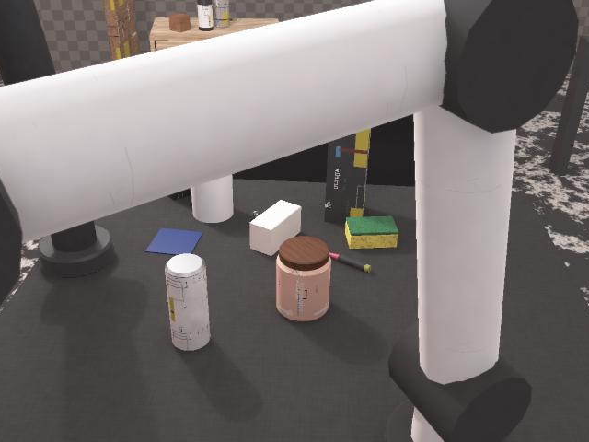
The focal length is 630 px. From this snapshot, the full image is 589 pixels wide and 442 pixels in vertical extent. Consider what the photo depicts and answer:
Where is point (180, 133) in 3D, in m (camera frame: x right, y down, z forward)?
(-0.061, -0.047, 0.343)

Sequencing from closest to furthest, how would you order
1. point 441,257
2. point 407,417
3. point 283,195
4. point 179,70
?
1. point 179,70
2. point 441,257
3. point 407,417
4. point 283,195

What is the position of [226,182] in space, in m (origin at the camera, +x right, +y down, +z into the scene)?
(-0.124, -0.070, 1.169)

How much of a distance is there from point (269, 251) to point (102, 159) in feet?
2.551

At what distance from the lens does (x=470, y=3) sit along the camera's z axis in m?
0.401

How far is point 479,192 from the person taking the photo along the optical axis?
19.58 inches

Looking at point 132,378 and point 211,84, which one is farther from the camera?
point 132,378

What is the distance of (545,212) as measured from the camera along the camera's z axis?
261.1 centimetres

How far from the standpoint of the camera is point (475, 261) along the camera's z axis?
53.7 cm

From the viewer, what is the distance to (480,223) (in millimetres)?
514

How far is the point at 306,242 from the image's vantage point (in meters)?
0.942

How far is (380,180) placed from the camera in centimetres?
162.0

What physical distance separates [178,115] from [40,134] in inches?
2.68

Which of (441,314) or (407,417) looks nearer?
(441,314)

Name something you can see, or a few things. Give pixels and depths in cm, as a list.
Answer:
- box [347, 177]: 115.1 cm
- marker [352, 262]: 107.1 cm
- block [274, 226]: 108.2 cm
- tile [174, 241]: 113.4 cm

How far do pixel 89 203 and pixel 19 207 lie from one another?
0.111 ft

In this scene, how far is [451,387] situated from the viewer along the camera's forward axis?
626 millimetres

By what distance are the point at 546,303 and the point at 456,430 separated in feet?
1.509
